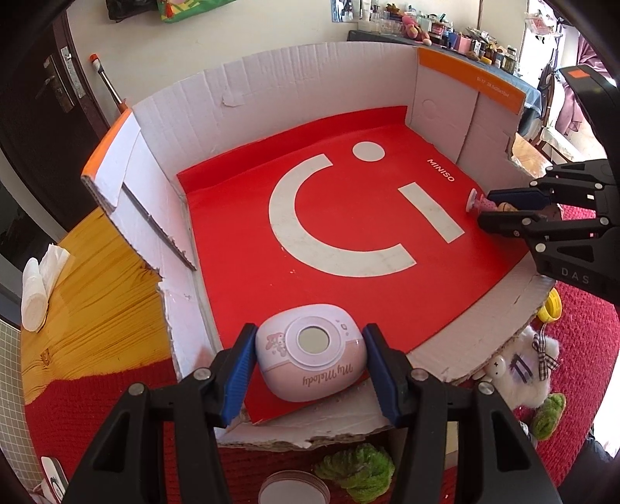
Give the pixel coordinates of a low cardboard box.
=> (310, 77)
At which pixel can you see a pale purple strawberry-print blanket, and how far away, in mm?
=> pale purple strawberry-print blanket not visible
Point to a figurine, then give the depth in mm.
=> (485, 203), 147 millimeters
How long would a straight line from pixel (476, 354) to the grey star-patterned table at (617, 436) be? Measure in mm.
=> no grey star-patterned table visible
